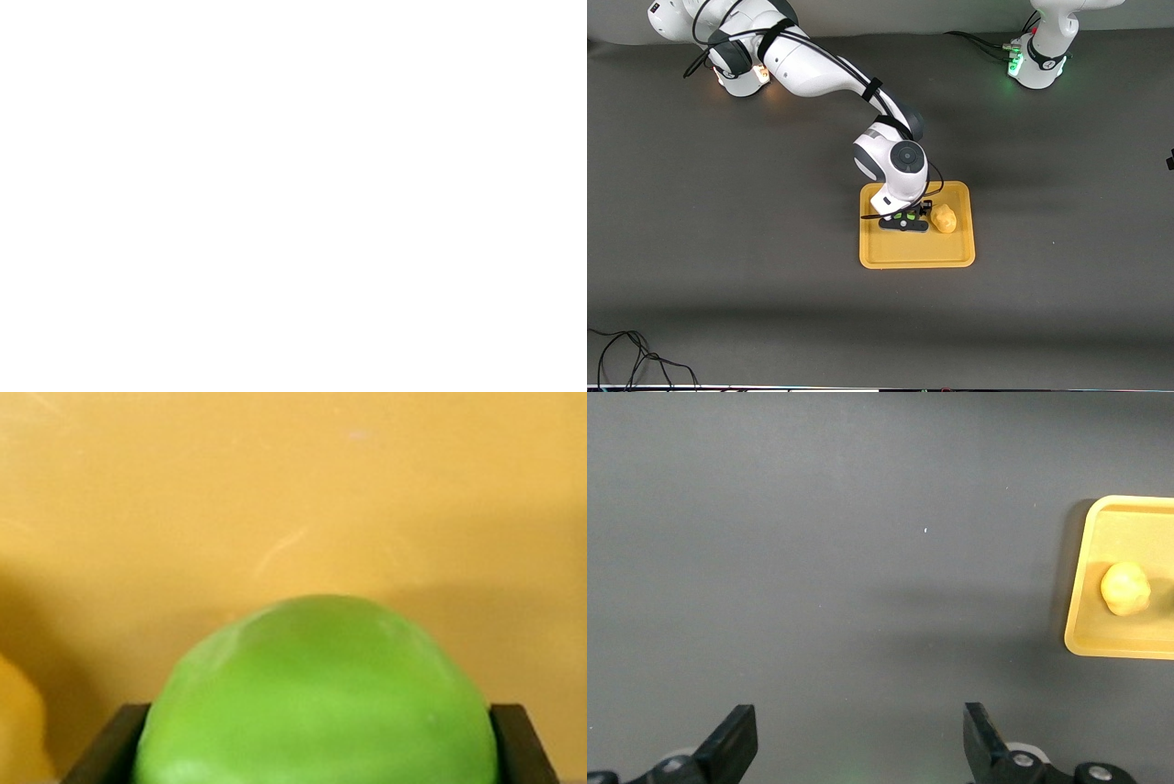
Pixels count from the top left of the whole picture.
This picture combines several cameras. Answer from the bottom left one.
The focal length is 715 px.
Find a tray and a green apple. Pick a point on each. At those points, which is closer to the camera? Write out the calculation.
Tray: pixel (368, 415), depth ≈ 20.6 cm
Green apple: pixel (313, 762), depth ≈ 11.0 cm
Comparison: 11.0 < 20.6
Closer: green apple
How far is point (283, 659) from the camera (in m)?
0.12
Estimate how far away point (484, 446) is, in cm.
20.7
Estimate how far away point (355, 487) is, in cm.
20.8
